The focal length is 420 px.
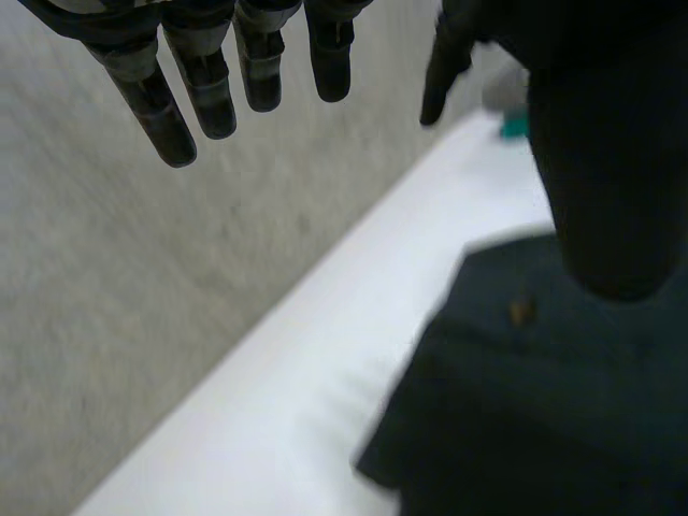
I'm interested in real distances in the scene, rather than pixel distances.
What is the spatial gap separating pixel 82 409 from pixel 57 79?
1.472 feet

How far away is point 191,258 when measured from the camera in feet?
2.123

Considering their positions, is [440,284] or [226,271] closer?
[440,284]

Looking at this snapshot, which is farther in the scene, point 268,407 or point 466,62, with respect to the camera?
point 268,407

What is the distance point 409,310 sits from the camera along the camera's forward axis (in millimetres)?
438

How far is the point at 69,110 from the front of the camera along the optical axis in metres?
0.564

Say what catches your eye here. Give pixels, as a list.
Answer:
- folded garment (539,409)

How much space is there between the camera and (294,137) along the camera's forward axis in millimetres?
727

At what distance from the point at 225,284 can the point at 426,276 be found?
1.141 ft

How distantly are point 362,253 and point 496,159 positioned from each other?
238 mm

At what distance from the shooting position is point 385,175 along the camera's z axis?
82.4cm

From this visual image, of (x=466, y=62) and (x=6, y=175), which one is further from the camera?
(x=6, y=175)

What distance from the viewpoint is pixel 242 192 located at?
2.245ft

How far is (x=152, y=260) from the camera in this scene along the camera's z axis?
61.9 centimetres

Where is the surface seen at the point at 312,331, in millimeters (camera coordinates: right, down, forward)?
(-42, 90, 544)

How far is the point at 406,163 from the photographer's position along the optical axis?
84.9cm

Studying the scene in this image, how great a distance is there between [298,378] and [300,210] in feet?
1.136

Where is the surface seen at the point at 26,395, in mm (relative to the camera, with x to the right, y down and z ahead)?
(-416, 174, 546)
